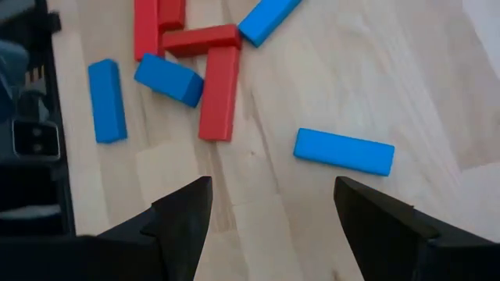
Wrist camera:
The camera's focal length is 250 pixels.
Q1. I'm about to grab the blue brick at (110, 125). How wide is it in cm? Return JSON.
A1. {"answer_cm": 3.2}

Q2. Order the blue block at (358, 154) and the red block at (188, 43) by distance to the camera: which is closest? Return JSON.
A2. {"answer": "blue block"}

Q3. Let's figure out how wide the blue block at (358, 154) is. Measure in cm. Return JSON.
A3. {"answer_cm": 2.4}

Q4. If you measured the blue brick at (110, 125) with a tape, what would you get along its longest side in cm? Return JSON.
A4. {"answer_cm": 9.2}

Q5. Please report the distance between the lens and the blue brick at (110, 125). Measure in cm. Return JSON.
A5. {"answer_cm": 26.4}

Q6. How long is the blue block at (358, 154) in cm? Return JSON.
A6. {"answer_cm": 7.2}

